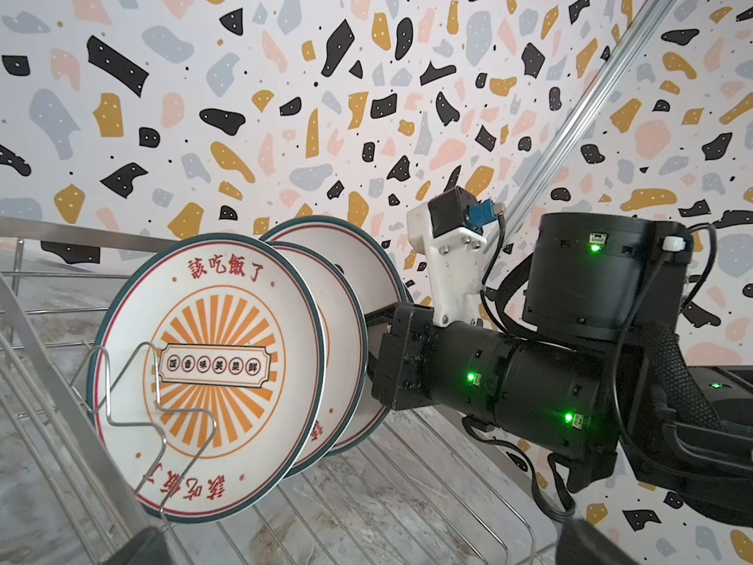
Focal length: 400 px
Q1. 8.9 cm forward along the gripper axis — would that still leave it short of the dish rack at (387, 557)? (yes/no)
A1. Yes.

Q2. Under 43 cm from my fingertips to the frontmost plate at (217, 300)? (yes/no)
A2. Yes.

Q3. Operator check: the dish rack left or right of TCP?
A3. Going by the photo, right.

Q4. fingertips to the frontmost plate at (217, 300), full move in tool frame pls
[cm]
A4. It's 10.2 cm left, 2.8 cm down and 20.5 cm forward in the gripper's frame.

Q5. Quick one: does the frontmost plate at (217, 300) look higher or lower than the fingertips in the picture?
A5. In the picture, the frontmost plate at (217, 300) appears higher than the fingertips.

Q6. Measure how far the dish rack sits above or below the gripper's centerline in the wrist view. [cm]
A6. 25.3 cm down in the wrist view.

